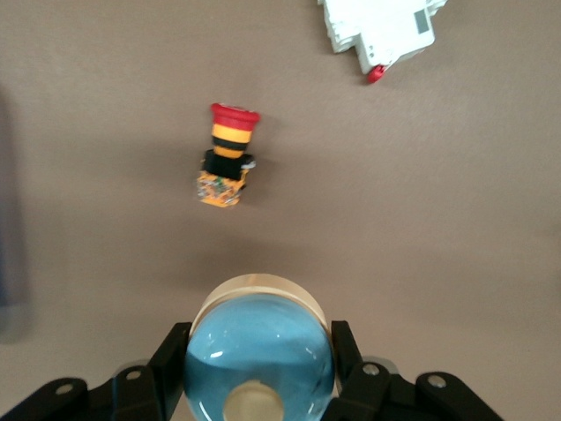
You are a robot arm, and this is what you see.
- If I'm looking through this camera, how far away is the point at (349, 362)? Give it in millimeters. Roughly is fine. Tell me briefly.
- Somewhere near 119 mm.
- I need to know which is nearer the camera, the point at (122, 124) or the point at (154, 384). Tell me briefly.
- Pretty sure it's the point at (154, 384).
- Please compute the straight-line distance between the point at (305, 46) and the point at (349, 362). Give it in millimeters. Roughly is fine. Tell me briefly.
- It comes to 234 mm.
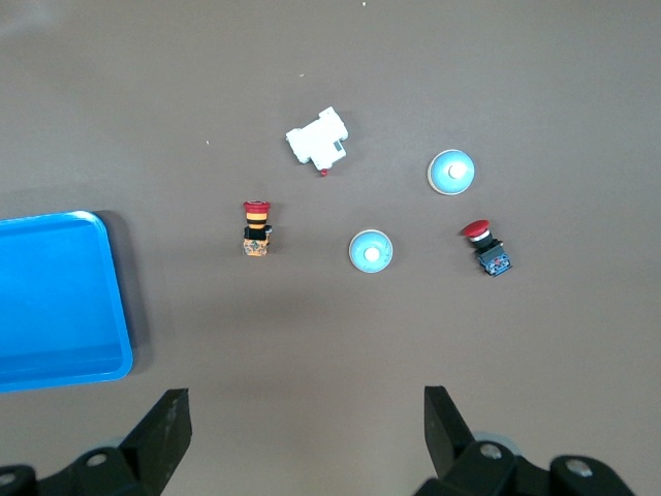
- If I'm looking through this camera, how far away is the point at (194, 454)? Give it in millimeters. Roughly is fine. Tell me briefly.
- Somewhere near 666 mm.
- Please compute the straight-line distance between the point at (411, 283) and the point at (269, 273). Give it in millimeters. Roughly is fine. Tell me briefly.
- It comes to 218 mm.
